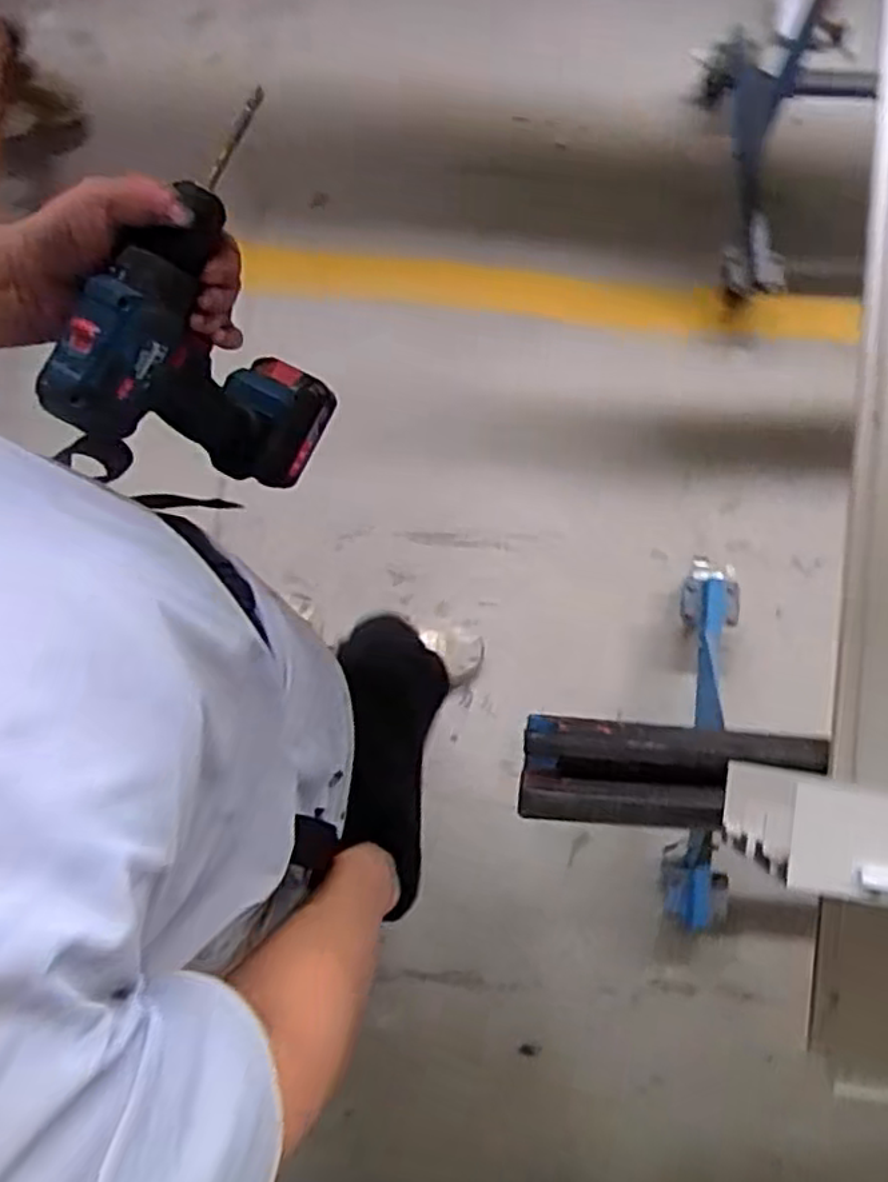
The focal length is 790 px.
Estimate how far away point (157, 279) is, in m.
0.50
